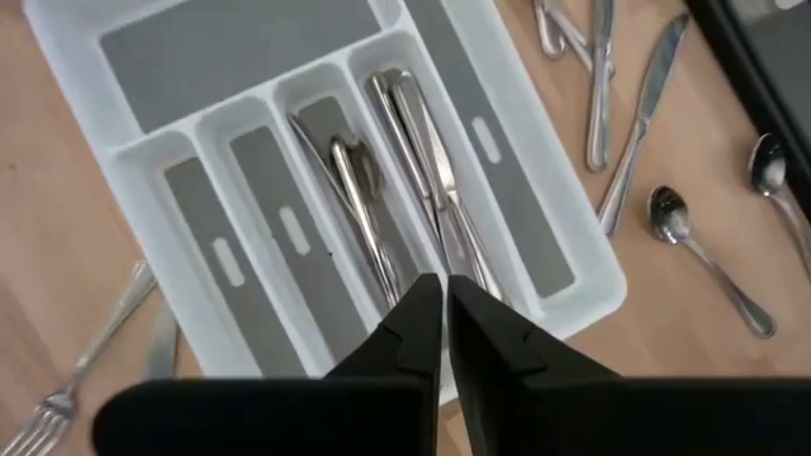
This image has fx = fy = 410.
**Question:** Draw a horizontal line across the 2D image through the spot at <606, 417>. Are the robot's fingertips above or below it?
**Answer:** The robot's fingertips appear above the spot at <606, 417> in the 2D image.

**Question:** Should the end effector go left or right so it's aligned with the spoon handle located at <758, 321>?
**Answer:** My answer: right.

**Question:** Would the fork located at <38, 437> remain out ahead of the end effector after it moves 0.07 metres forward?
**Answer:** Yes.

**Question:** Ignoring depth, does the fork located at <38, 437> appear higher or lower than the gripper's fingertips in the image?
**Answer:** In the image, the fork located at <38, 437> appears lower than the gripper's fingertips.

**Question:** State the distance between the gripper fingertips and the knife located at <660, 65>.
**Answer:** The gap is 0.380 metres.

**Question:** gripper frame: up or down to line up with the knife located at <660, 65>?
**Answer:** Shift up.

